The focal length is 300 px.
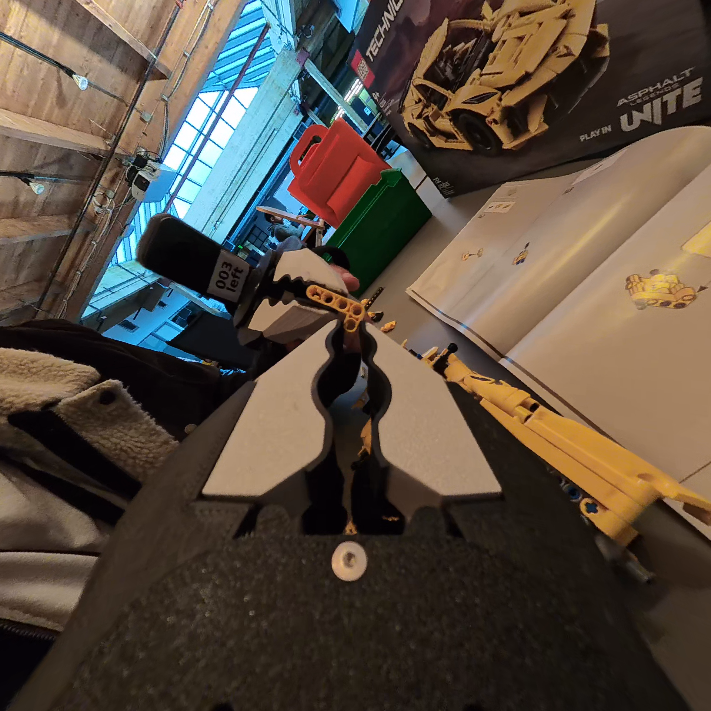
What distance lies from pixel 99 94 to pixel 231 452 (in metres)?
5.47

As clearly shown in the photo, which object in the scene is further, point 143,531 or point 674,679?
point 674,679

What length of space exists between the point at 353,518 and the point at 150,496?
0.24 metres

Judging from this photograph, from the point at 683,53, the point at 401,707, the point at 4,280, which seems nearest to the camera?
the point at 401,707

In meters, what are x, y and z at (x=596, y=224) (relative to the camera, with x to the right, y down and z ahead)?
(0.173, -0.094, 0.214)

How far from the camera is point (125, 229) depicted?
179.48 inches

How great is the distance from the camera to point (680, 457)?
0.433 ft

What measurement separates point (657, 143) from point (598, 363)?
0.18m

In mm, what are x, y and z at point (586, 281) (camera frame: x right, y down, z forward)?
(150, -48, 194)

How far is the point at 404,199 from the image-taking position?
21.57 inches

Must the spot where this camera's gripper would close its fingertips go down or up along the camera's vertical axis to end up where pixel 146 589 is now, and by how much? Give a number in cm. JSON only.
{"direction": "down", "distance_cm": 5.4}

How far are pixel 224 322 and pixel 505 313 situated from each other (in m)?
1.48

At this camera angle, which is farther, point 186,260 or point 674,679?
point 186,260

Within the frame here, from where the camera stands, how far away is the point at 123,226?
14.839ft

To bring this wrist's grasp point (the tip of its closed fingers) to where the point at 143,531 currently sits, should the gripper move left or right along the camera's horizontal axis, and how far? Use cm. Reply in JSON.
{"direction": "left", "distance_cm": 4.0}

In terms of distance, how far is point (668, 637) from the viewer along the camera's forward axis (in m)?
0.11

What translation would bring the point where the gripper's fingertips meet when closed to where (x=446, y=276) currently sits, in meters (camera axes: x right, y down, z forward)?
(0.120, -0.088, 0.238)

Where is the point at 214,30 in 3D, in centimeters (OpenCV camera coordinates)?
(-178.9, -411.1, 377.8)

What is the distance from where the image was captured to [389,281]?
55.7 cm

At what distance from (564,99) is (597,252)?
0.18 meters

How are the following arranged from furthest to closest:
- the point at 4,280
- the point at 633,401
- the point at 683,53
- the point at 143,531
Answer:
the point at 4,280 → the point at 683,53 → the point at 633,401 → the point at 143,531

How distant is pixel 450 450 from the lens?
73mm

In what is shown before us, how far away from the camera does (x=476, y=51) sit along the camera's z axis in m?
0.30

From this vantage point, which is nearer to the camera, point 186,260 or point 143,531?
point 143,531

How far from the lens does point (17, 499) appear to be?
0.25 meters

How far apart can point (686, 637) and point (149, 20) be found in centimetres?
557.6

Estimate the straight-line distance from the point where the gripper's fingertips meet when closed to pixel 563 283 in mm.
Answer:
169
